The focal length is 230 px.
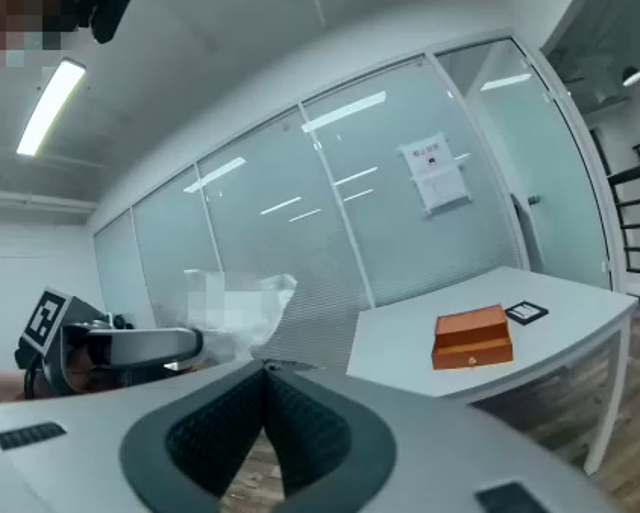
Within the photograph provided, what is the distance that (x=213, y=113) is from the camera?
69.44 inches

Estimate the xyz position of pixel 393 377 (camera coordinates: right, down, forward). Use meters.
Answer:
(0.252, 0.390, 0.717)

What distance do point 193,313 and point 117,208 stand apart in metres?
3.118

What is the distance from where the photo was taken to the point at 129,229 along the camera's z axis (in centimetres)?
205.1

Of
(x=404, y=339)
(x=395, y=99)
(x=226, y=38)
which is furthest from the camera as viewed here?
(x=226, y=38)

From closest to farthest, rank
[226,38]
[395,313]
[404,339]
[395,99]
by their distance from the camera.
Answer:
1. [404,339]
2. [395,313]
3. [395,99]
4. [226,38]

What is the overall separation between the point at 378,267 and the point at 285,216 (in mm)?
759

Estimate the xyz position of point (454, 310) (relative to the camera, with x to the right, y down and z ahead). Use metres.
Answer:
(0.645, 0.256, 1.058)

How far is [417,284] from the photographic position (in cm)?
154.5

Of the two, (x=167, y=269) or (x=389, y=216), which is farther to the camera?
(x=167, y=269)

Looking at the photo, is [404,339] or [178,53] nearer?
[404,339]

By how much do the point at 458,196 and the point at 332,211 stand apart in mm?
864

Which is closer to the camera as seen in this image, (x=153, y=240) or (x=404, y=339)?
(x=404, y=339)

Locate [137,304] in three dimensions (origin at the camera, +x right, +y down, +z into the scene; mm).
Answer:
(-2065, 600, 2064)

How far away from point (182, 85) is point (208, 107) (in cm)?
57.4

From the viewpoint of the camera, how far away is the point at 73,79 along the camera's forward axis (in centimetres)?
76.9

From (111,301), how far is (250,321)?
337.3 cm

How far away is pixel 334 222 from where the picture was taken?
63.80 inches

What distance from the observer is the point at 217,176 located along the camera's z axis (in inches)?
70.26

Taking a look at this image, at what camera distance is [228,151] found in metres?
1.756

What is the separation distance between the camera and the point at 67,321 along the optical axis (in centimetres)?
12.2

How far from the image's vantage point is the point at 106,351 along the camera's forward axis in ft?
0.424

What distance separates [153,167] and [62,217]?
6.200 feet
